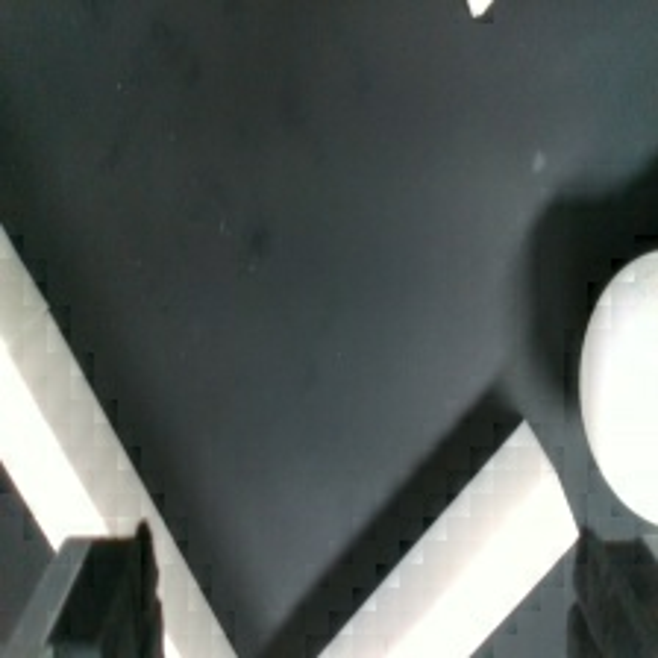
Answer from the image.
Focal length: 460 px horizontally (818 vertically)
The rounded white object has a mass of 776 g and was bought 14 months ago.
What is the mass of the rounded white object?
776 g
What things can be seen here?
A dark surface, two long white bar-shaped pieces, a rounded white object, a small white tip at the top, and dark gripper fingers at the bottom.
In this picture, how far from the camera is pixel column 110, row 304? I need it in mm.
198 mm
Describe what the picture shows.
A close view from a gripper looking at a dark, smooth surface with white bar-shaped pieces and a rounded white object on it.
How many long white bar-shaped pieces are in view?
There are two long white bar-shaped pieces.
